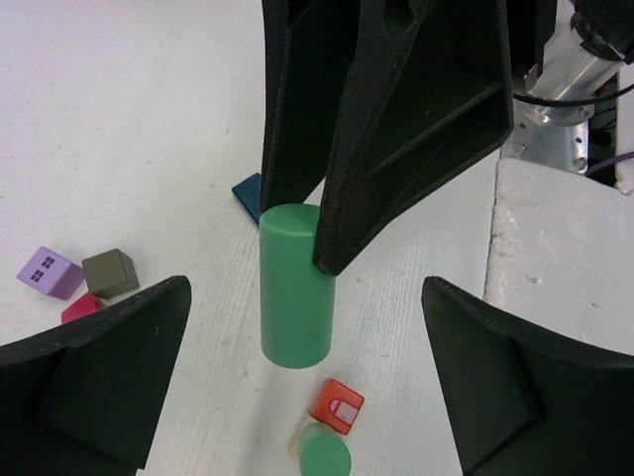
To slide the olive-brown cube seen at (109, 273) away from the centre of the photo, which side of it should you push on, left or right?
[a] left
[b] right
b
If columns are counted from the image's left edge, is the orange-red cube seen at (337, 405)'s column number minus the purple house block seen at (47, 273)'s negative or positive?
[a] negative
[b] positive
b
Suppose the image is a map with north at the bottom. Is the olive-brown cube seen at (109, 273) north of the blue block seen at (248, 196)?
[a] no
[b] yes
b
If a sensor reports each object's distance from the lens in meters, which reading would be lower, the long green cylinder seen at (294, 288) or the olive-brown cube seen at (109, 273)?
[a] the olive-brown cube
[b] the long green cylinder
b
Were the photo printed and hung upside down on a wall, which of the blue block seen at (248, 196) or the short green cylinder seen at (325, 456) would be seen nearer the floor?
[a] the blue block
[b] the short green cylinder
a
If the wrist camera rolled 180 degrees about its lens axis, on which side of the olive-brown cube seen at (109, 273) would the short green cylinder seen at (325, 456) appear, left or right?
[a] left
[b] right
a
